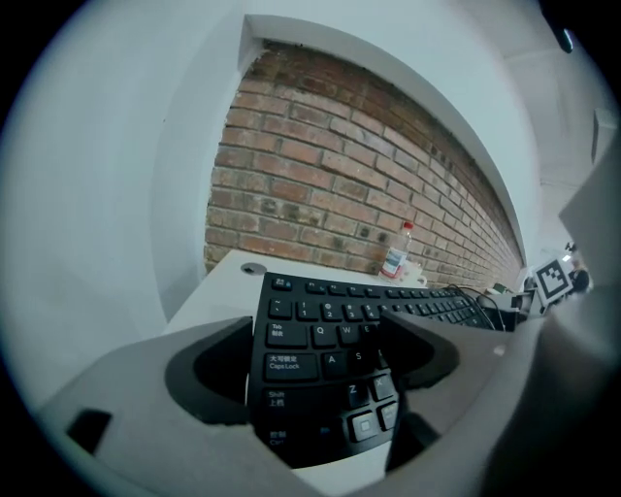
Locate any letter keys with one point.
column 331, row 334
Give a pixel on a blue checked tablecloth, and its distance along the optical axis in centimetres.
I can't find the blue checked tablecloth in this picture.
